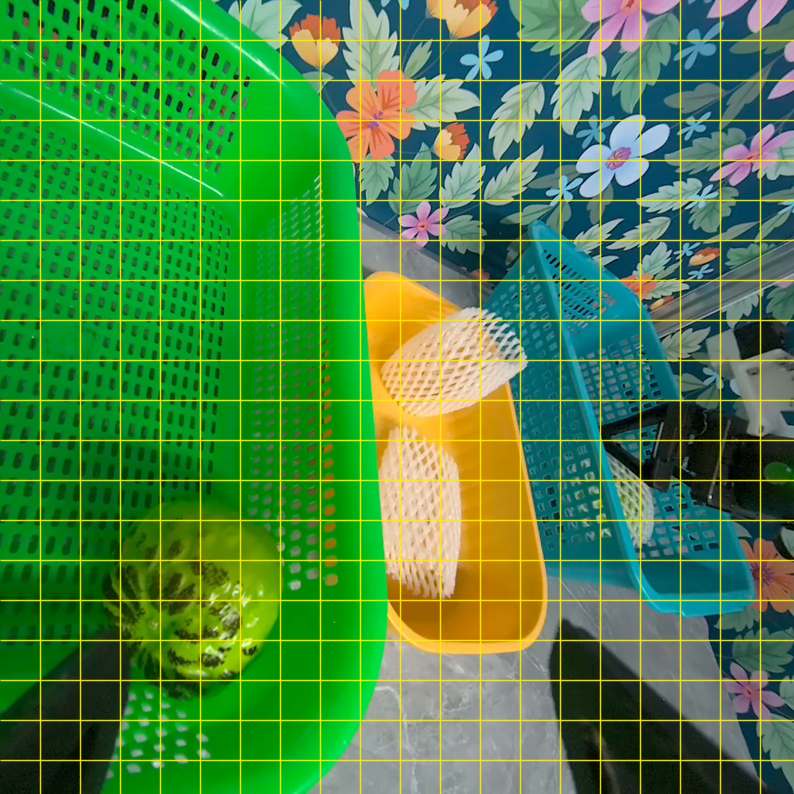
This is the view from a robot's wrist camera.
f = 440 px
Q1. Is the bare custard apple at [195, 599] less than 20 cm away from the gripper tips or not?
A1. yes

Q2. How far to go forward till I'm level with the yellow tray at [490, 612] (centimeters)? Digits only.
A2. 15.5

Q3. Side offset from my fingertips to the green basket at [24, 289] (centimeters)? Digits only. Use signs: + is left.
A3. 17.3

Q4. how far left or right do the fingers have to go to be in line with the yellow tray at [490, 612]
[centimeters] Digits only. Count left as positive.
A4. -10.1

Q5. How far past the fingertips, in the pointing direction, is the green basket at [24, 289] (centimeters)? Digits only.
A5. 17.4

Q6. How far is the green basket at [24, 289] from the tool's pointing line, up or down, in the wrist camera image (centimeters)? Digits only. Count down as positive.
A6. -3.0

